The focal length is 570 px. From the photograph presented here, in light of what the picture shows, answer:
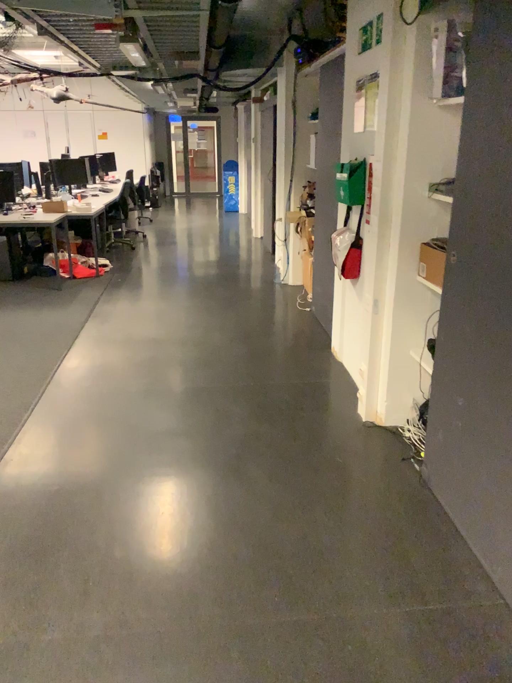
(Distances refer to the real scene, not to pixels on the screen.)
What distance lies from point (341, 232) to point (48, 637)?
272cm

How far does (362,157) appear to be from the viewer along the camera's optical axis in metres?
3.41

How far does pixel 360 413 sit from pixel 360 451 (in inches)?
16.0

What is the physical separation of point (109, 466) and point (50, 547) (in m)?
0.57

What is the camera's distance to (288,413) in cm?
327

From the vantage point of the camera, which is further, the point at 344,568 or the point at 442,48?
the point at 442,48

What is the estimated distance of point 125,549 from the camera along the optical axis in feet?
7.15

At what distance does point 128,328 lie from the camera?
15.5ft

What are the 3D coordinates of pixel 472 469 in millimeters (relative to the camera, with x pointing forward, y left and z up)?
(2129, -816, -509)

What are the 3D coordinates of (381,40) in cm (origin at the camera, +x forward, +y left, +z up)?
(277, -62, 144)

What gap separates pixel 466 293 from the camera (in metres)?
2.14

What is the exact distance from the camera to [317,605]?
1.92 metres

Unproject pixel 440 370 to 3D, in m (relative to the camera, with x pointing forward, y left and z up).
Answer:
(2.33, -0.76, -0.15)

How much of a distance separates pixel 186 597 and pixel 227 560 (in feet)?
0.73

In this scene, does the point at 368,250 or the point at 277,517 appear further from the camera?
the point at 368,250

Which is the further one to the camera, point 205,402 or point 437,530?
point 205,402

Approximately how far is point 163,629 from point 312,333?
305 cm

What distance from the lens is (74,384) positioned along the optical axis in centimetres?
366

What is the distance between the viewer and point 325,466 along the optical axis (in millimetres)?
2734

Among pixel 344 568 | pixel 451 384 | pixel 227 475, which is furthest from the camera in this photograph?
pixel 227 475

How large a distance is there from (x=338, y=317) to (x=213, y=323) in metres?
1.27

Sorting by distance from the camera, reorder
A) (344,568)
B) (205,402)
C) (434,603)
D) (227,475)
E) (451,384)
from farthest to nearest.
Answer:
(205,402), (227,475), (451,384), (344,568), (434,603)

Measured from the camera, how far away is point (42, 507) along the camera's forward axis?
2434 mm
